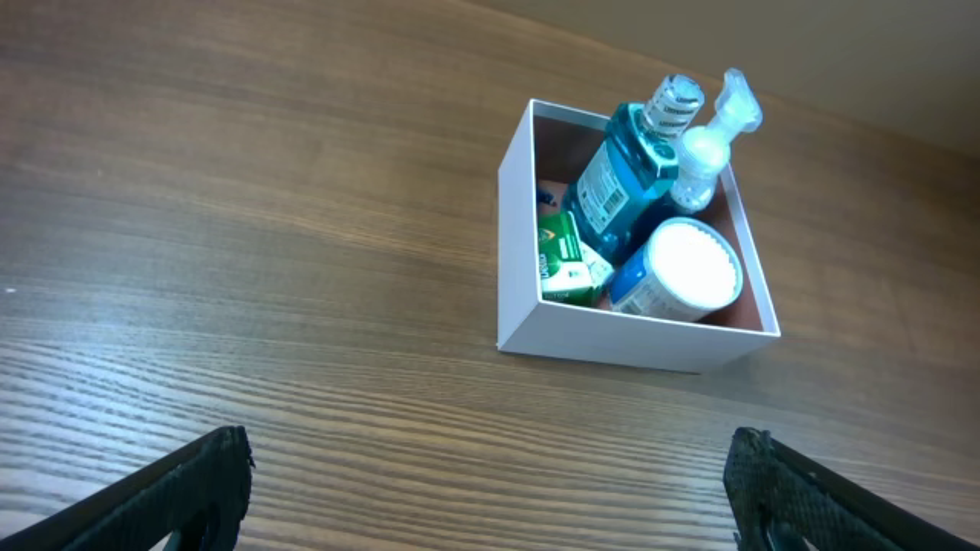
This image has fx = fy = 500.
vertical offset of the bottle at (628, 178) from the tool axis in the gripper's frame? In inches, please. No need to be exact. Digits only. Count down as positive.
1

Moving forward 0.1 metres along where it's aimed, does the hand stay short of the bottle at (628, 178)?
Yes.

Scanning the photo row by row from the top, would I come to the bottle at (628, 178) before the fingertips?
Yes.

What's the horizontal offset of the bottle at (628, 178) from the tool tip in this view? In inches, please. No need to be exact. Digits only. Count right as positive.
4

